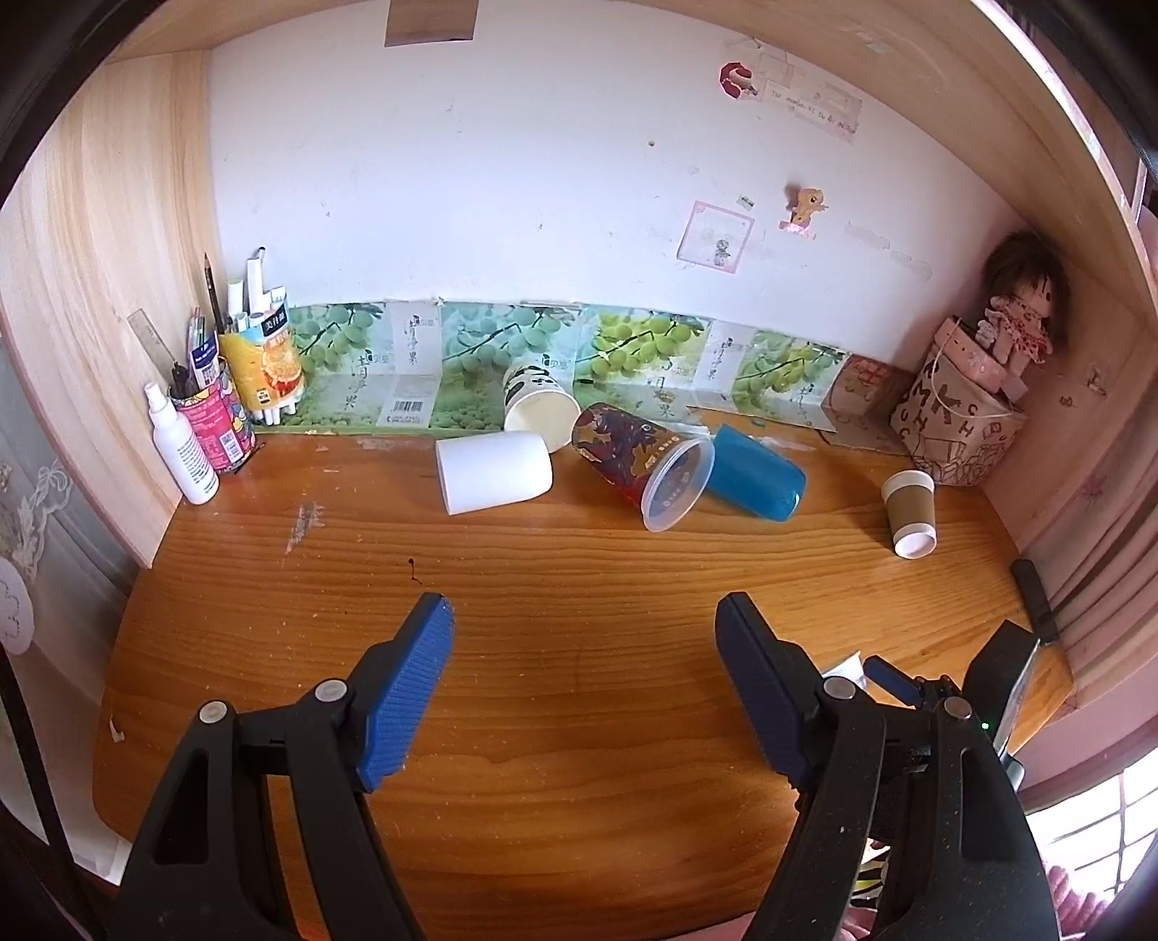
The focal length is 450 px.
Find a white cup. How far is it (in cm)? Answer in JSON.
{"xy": [500, 468], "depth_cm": 35.5}
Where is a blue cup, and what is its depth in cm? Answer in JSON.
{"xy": [753, 478], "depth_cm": 39.5}
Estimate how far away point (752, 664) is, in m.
0.09
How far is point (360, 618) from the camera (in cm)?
29.5
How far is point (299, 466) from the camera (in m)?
0.38
